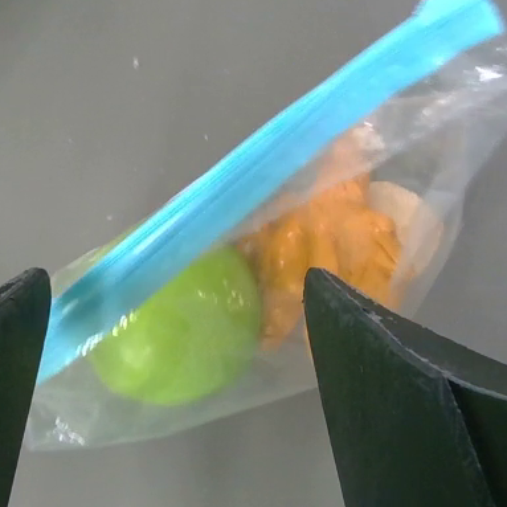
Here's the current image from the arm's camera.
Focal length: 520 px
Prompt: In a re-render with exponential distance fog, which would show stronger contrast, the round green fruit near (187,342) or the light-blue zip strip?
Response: The light-blue zip strip

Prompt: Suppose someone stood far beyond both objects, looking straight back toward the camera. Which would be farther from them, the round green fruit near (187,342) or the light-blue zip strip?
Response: The light-blue zip strip

